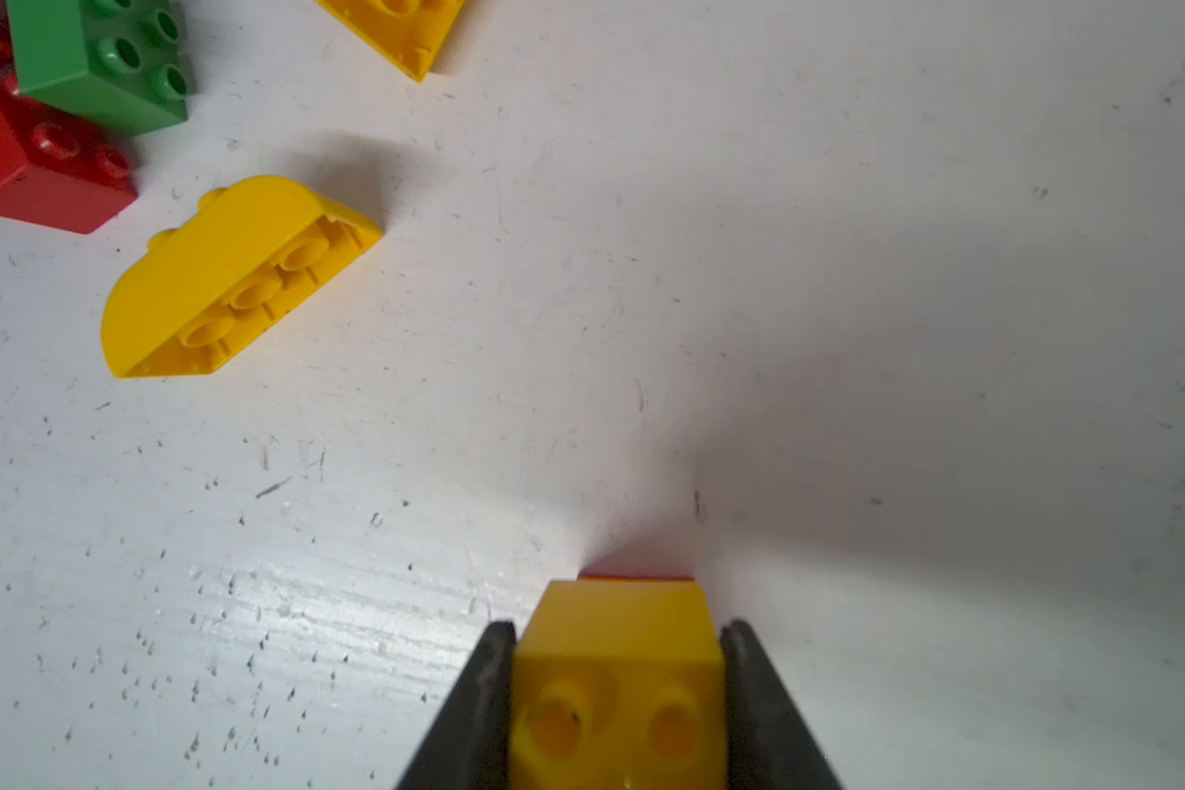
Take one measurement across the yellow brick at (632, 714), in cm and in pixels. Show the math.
True size ≈ 2.8 cm
Edge pixels: (512, 714), (724, 714)
Apparent size = 724 − 512 = 212 px
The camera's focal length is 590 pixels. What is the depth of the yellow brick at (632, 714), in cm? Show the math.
Distance from the camera = focal length × true size / apparent size = 590 × 2.8 / 212 = 7.8 cm
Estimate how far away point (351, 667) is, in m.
0.166
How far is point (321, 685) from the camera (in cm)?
16.6
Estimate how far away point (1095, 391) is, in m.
0.158
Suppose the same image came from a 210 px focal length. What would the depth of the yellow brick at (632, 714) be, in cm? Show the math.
Distance from the camera = focal length × true size / apparent size = 210 × 2.8 / 212 = 2.8 cm
